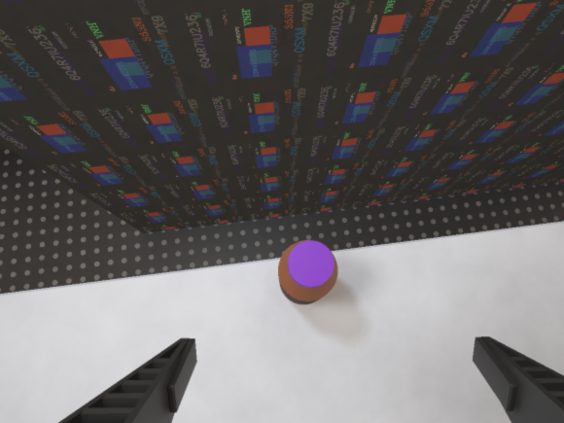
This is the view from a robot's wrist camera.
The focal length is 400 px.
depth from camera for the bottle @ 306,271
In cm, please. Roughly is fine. 26cm
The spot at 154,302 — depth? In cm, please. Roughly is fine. 36cm
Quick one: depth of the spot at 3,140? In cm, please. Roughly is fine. 66cm
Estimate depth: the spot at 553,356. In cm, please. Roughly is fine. 34cm
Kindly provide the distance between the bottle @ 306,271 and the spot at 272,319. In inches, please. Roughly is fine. 5in
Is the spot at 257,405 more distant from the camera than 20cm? Yes
